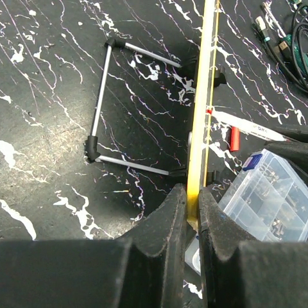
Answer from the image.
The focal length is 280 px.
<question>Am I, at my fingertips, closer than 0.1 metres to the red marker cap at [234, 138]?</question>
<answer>nope</answer>
